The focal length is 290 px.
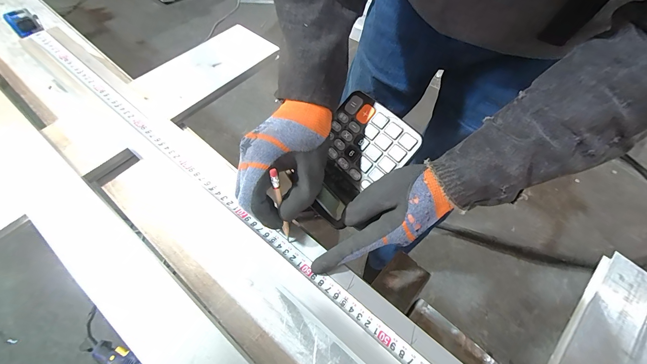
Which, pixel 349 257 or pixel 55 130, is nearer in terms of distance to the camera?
pixel 349 257

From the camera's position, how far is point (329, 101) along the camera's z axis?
304mm

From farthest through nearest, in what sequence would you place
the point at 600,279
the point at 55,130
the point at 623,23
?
the point at 55,130, the point at 600,279, the point at 623,23

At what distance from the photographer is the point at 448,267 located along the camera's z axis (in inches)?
40.76

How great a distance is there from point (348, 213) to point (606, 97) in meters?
0.249

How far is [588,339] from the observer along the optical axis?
1.091ft

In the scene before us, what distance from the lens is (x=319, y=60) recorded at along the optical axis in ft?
0.961

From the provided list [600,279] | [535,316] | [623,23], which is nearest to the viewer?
[623,23]

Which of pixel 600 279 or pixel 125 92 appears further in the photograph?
pixel 125 92

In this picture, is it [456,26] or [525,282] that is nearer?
[456,26]

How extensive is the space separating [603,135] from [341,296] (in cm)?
28.5

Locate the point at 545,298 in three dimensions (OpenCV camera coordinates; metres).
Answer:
(0.779, 0.407, 1.008)

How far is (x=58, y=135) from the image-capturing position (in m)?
0.437

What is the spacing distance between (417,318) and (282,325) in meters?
0.192

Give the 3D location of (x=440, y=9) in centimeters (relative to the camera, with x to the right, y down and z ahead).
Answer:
(16.4, -24.2, 40.3)

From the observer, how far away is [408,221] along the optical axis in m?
0.298

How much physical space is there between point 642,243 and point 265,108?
1721 millimetres

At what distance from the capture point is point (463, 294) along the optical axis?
1.002 metres

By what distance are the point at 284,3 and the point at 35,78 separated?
519 mm

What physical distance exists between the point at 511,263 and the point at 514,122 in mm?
1015

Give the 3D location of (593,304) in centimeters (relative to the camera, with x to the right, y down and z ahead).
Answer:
(33.6, 15.2, 35.8)

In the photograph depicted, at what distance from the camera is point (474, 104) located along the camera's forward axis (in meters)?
0.473

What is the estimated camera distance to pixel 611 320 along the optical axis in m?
0.348
